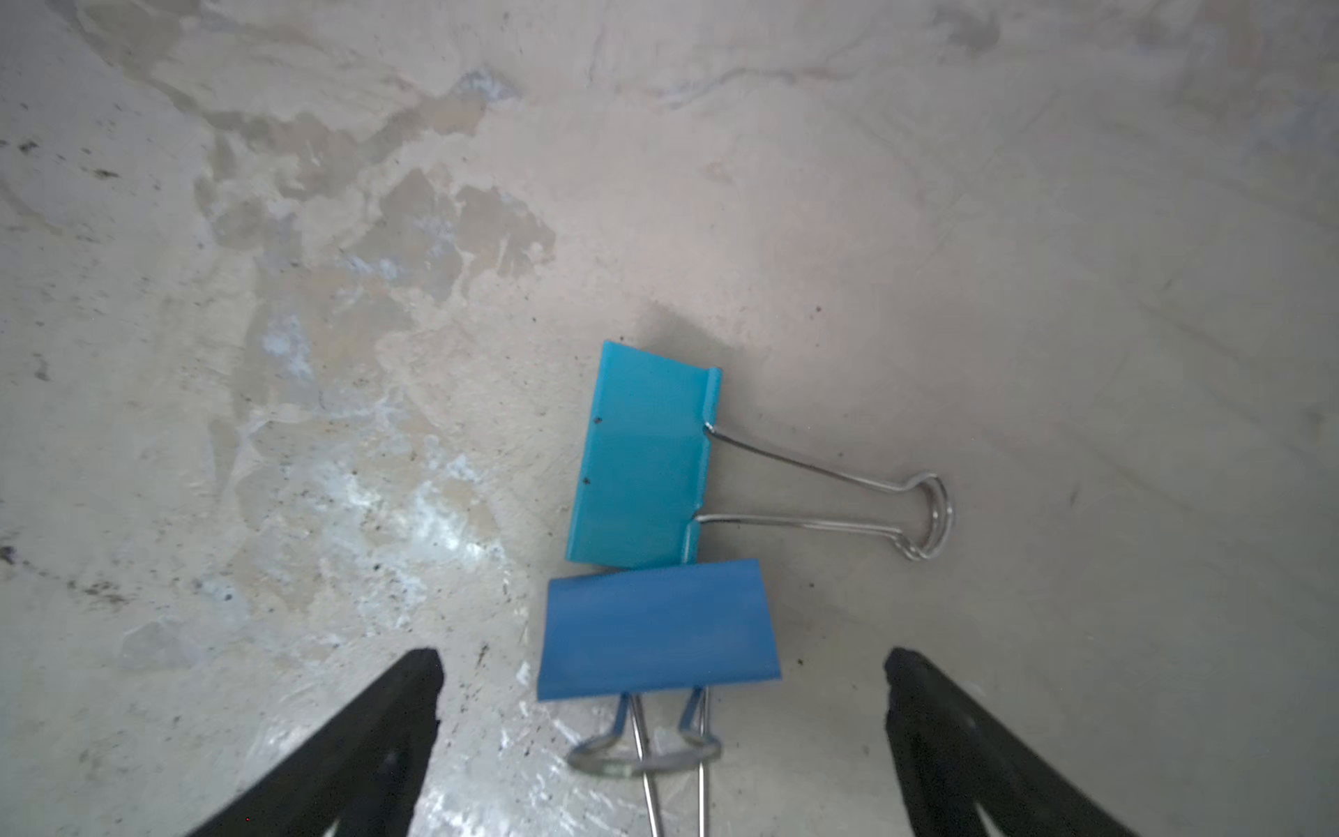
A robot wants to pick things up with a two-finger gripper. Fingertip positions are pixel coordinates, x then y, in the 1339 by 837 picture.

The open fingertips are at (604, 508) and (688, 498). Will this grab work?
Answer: No

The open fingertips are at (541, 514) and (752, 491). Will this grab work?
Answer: Yes

